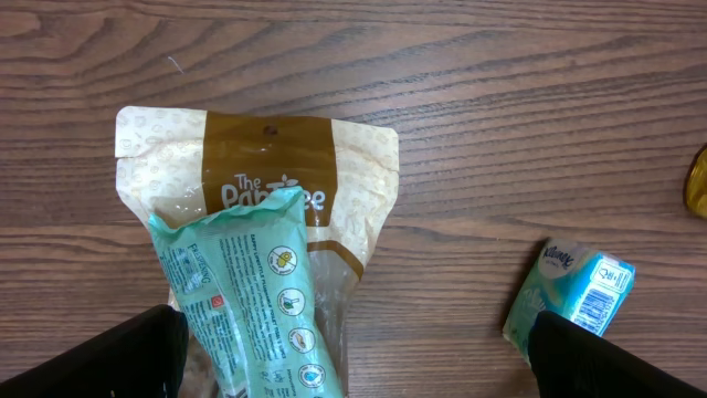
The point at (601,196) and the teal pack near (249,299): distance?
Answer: about 235 millimeters
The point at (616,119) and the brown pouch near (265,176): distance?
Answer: about 231 millimeters
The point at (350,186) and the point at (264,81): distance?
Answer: about 85 millimeters
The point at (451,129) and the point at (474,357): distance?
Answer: about 155 millimeters
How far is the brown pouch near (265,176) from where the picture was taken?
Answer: about 183 millimeters
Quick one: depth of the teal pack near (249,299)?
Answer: about 161 millimeters
